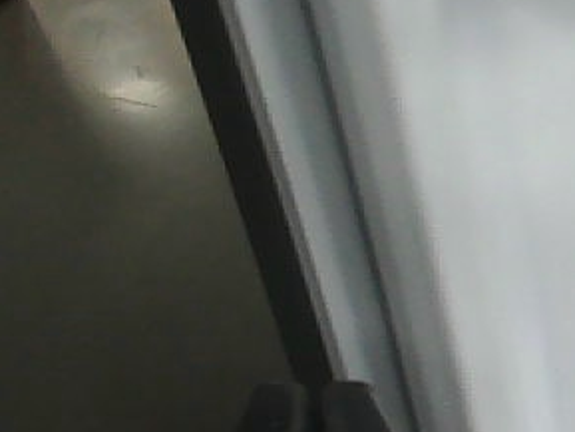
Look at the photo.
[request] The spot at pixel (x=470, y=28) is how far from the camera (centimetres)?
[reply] 28 centimetres
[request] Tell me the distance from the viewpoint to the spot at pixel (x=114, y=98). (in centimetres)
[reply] 280 centimetres
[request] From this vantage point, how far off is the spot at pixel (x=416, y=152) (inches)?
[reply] 10 inches
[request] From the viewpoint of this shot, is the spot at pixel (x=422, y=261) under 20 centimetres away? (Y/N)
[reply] N
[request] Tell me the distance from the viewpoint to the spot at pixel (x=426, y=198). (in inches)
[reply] 10 inches
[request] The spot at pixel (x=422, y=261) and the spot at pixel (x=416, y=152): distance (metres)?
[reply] 0.04 metres
